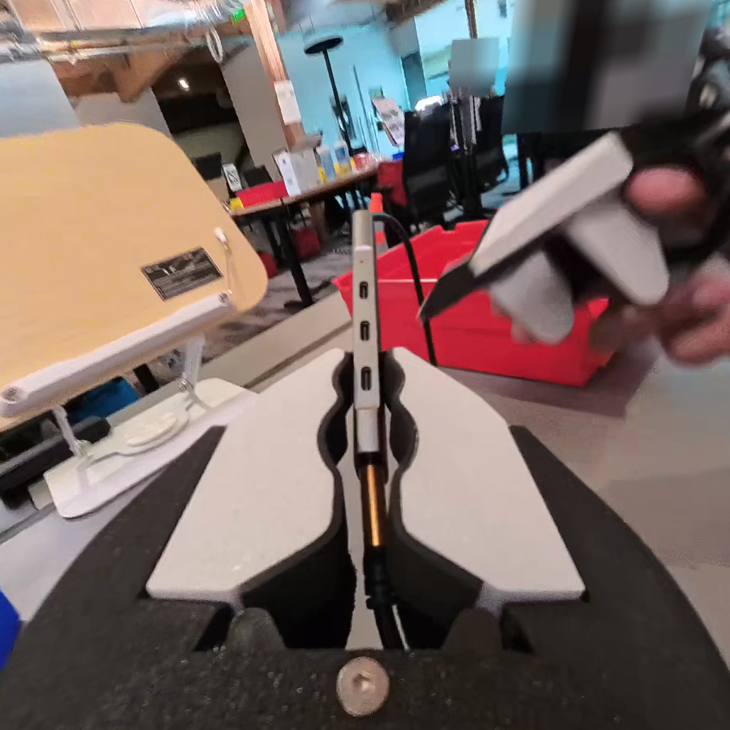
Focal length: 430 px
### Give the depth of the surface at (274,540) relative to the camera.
Its depth is about 0.069 metres.

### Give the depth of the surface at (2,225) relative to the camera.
Its depth is about 0.384 metres.

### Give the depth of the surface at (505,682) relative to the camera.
Its depth is about 0.047 metres.

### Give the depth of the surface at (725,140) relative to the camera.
Its depth is about 0.176 metres.

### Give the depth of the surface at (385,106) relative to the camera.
Its depth is about 4.123 metres.

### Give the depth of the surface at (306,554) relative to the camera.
Its depth is about 0.066 metres.

